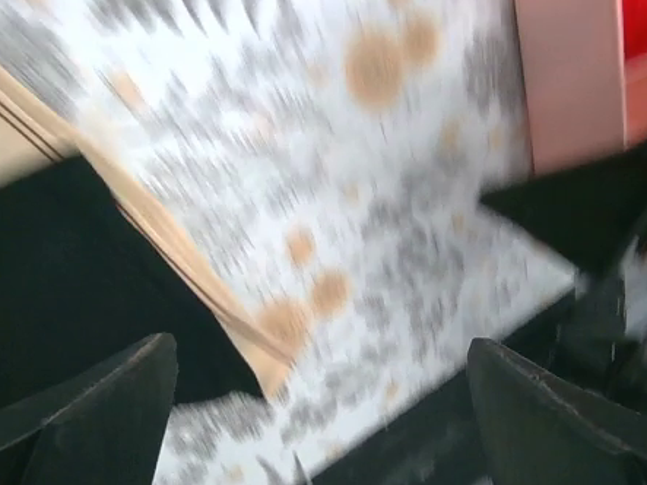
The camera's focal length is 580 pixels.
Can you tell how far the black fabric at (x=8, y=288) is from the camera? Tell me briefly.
That's 9.9 in.
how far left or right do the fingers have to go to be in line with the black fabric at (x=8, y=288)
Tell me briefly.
5.5 in to the left, roughly.
